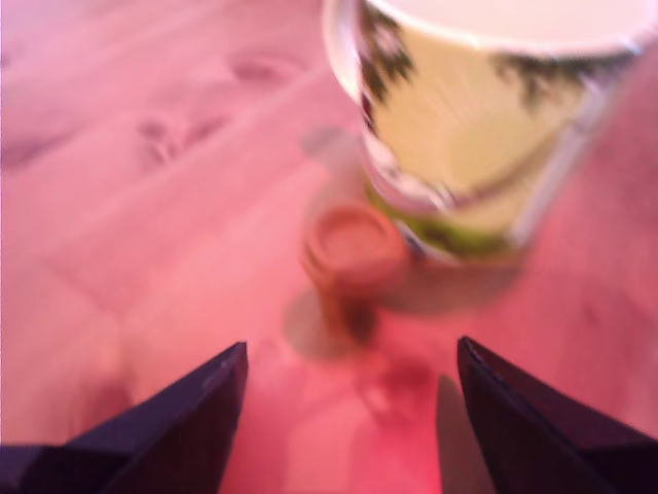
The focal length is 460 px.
Hey, which is nearer the camera, the table near (155, 155) or the brown capsule near (351, 253)?
(1) the table (2) the brown capsule
Answer: 2
Say the depth of pixel (30, 252).
(1) 17 cm (2) 34 cm (3) 24 cm
Answer: 1
I need the depth offset of pixel (405, 212) relative to the coffee cup near (482, 122), please. A rough figure will do.
Answer: 4 cm
